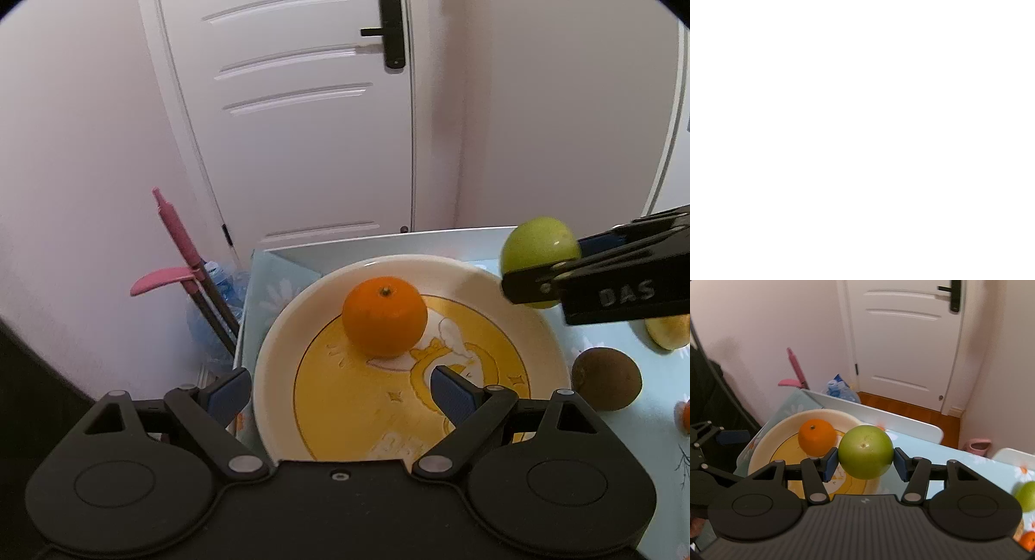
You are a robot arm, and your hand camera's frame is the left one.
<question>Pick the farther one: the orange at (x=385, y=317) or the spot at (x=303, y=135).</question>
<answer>The spot at (x=303, y=135)</answer>
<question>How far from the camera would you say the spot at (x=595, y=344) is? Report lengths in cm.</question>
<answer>Approx. 20.7 cm</answer>
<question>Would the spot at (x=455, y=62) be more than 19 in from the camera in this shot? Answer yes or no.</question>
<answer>Yes</answer>
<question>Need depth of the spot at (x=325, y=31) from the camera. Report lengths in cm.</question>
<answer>Approx. 72.0 cm</answer>
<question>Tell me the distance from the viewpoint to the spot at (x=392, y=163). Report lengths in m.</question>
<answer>Approx. 1.072 m</answer>
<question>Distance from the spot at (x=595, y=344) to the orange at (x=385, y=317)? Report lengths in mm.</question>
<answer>Approx. 190 mm</answer>
